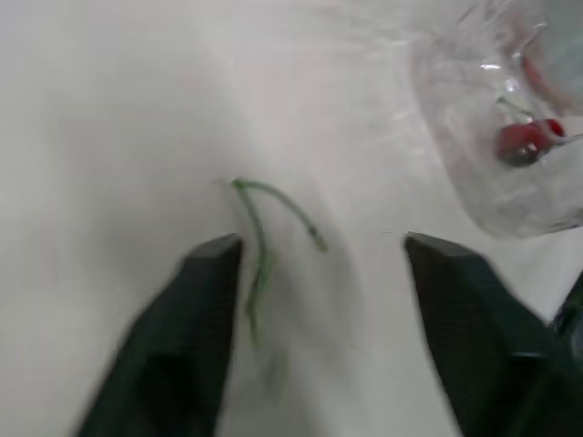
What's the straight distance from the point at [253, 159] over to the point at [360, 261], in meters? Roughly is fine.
Roughly 0.06 meters

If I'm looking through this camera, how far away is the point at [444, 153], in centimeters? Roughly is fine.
Roughly 23 centimeters

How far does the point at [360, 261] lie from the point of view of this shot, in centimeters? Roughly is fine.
Roughly 16 centimeters

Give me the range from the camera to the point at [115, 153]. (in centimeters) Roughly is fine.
Roughly 11 centimeters

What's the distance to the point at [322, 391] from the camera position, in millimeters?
Roughly 127 millimeters

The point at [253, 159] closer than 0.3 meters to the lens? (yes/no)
Yes

